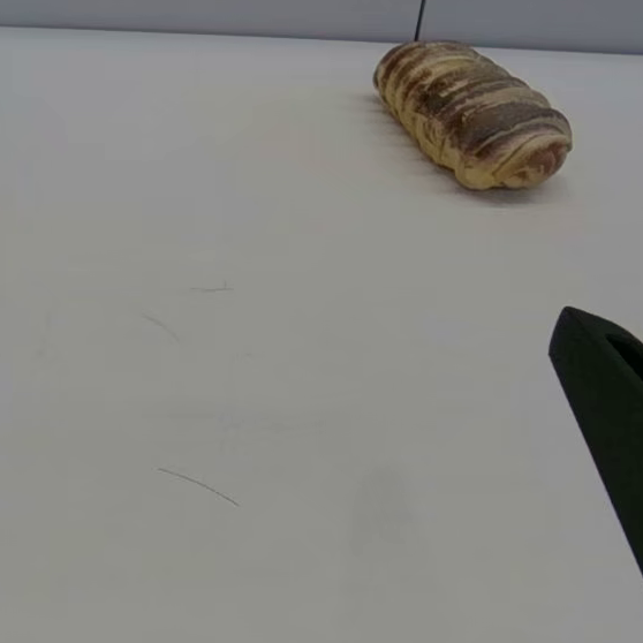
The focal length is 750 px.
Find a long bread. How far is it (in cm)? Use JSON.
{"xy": [473, 115], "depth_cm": 40.0}
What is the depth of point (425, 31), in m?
0.581
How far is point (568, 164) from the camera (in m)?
0.439
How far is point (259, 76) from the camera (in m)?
0.522
